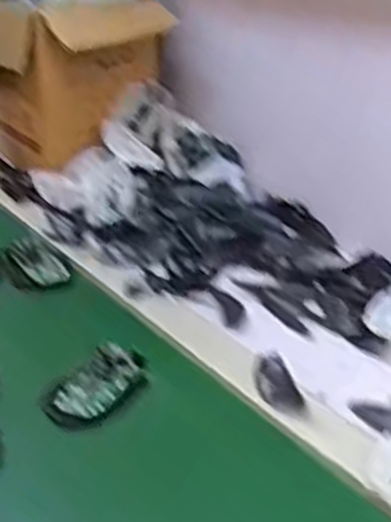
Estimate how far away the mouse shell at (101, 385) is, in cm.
80.5
